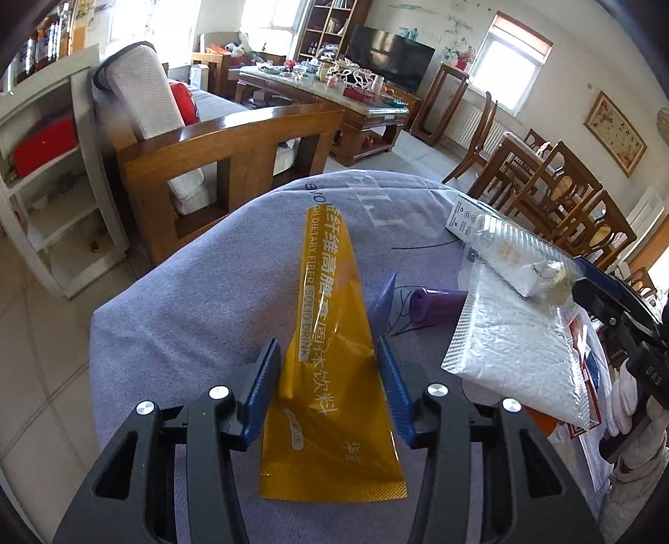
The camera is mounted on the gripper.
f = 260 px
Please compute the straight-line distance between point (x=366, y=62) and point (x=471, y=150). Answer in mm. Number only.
2210

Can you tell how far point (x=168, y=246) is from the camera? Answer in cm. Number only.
71.3

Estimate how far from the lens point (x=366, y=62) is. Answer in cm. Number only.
260.7

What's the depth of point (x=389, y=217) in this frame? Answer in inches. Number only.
9.2

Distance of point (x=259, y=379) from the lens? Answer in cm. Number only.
8.4

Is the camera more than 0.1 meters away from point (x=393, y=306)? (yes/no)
Yes.

